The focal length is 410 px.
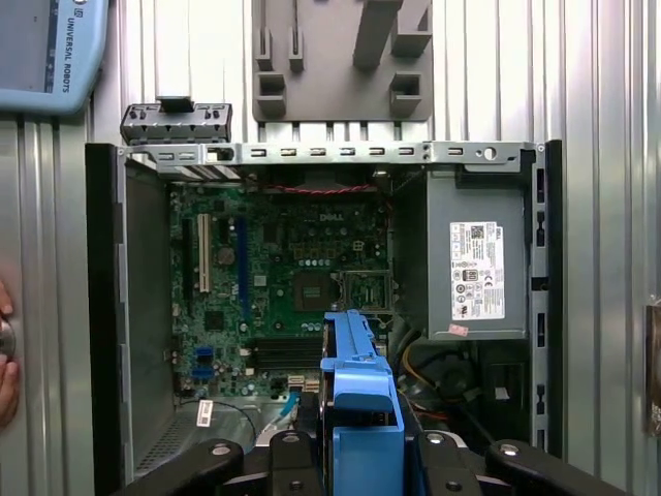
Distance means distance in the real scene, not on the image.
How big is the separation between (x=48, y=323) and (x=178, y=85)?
0.319 meters

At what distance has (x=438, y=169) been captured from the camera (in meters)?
0.322

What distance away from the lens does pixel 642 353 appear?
0.493 metres

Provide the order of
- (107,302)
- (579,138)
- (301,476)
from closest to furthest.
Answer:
(301,476) → (107,302) → (579,138)

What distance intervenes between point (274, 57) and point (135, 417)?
0.401m

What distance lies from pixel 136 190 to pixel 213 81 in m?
0.204

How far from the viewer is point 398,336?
0.475m

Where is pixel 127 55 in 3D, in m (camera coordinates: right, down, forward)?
(-0.237, -0.231, 0.472)

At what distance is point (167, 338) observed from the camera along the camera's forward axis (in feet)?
1.475

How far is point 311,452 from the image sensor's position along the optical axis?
10.3 cm

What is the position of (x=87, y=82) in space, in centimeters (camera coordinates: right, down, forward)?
(-26.4, -18.6, 43.8)

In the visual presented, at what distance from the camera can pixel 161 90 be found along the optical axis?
18.66 inches

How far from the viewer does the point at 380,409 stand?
12.2cm

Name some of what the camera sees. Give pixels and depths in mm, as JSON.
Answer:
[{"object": "power supply", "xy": [476, 270], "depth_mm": 324}, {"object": "motherboard", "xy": [288, 278], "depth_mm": 462}, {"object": "disk", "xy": [360, 403], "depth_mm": 120}]

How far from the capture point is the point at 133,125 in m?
0.339

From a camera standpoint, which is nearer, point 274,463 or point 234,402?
point 274,463

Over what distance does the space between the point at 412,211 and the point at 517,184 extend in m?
0.091

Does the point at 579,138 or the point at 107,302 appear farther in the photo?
the point at 579,138
